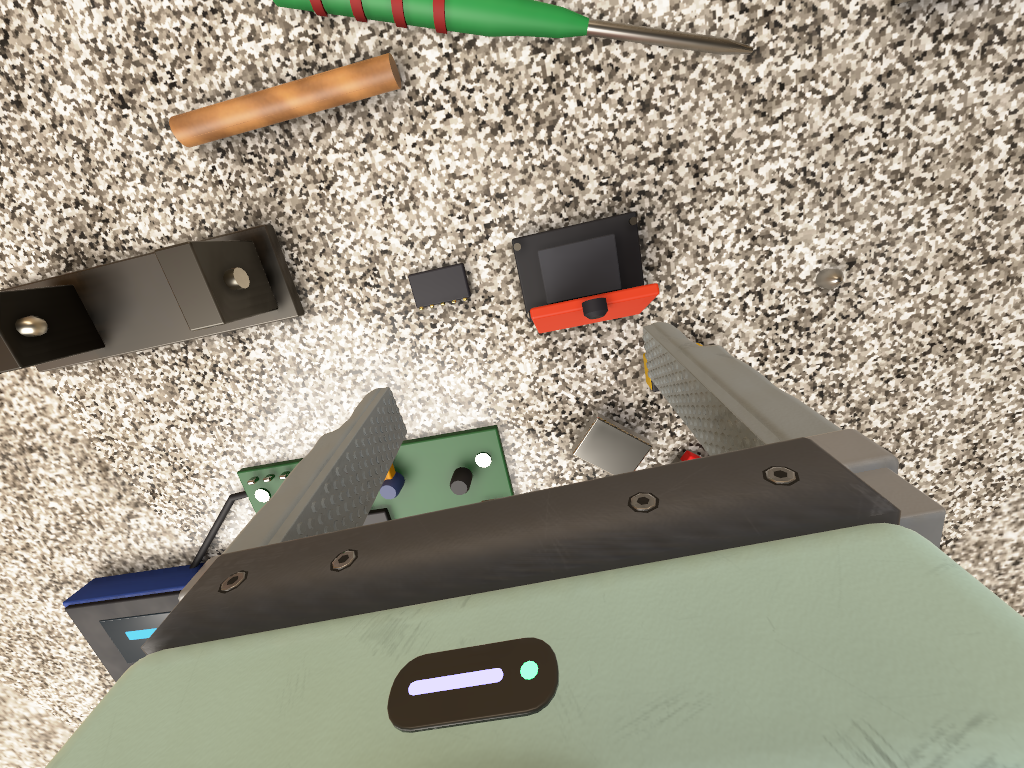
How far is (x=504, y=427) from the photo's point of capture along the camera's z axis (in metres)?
0.416

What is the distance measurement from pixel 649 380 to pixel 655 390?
1.1 cm

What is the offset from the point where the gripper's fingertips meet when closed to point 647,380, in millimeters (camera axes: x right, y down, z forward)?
(120, -2, 197)

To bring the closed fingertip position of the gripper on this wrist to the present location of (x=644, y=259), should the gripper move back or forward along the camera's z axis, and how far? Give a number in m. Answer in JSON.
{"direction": "forward", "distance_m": 0.171}

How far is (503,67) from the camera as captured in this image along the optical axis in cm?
31.9

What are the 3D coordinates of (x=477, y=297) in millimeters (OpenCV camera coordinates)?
(-31, -77, 376)

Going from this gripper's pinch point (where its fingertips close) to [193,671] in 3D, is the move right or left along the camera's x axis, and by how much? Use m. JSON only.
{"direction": "left", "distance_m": 0.046}

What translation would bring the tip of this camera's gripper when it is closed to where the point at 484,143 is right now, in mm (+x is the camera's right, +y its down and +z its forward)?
(-25, -190, 150)

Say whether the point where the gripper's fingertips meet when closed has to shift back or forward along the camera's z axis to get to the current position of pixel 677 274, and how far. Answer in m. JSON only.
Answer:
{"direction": "forward", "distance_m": 0.174}

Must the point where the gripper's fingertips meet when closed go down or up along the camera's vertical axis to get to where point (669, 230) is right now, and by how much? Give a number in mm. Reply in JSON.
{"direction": "up", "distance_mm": 125}

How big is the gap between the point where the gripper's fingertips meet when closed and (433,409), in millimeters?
243

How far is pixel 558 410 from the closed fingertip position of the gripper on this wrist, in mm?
226

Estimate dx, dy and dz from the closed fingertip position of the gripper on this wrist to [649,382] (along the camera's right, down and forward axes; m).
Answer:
(0.119, 0.000, 0.189)

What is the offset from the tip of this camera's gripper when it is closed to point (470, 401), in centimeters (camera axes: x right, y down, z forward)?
(-4.3, 1.8, 22.3)

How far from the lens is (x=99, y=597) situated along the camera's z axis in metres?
0.474

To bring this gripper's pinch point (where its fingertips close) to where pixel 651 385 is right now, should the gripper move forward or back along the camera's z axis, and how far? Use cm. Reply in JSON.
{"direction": "forward", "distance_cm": 18.5}

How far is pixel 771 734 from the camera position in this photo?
0.118ft

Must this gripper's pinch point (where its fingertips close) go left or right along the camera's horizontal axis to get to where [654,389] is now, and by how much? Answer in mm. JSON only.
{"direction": "right", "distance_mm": 121}
